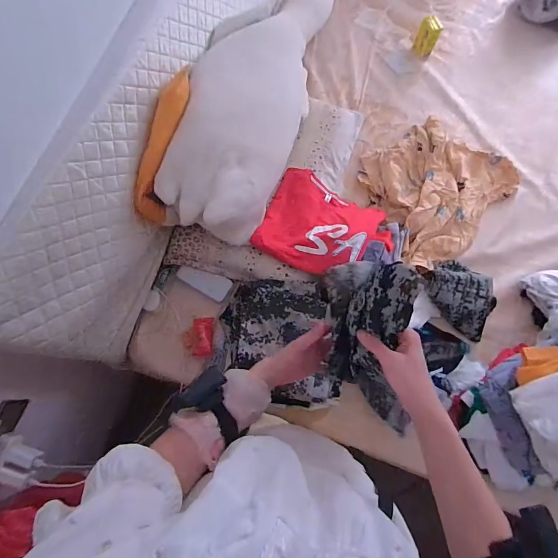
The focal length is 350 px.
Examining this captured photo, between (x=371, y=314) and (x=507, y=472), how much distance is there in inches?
26.12

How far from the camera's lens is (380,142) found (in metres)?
1.155

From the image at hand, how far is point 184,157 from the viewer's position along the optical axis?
0.817 metres

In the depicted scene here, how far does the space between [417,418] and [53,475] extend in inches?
33.01

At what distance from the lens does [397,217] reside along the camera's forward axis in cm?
104.8

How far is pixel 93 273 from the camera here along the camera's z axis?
777 mm

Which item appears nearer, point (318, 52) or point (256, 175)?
point (256, 175)

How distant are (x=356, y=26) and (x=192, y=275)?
1088 mm

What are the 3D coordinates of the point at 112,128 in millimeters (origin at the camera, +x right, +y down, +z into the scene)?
(-348, -314, 742)

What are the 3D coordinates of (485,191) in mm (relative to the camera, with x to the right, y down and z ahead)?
(641, -271, 1104)

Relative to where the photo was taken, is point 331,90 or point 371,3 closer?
point 331,90

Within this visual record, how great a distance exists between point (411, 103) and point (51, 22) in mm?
1023

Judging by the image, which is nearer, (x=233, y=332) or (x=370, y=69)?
(x=233, y=332)

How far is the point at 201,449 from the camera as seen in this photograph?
0.475m

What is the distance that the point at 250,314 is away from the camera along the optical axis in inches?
36.68

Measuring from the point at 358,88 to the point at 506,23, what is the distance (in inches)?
23.21

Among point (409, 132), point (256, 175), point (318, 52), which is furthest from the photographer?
point (318, 52)

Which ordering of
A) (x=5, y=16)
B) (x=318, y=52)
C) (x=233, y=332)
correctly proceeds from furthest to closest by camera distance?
(x=318, y=52)
(x=233, y=332)
(x=5, y=16)

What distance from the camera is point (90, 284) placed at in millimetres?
776

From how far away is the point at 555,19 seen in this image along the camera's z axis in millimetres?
1233

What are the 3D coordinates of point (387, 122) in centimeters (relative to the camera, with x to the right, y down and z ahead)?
(35.7, -51.3, 116.4)

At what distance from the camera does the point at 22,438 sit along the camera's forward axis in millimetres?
818

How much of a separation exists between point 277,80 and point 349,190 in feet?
1.284
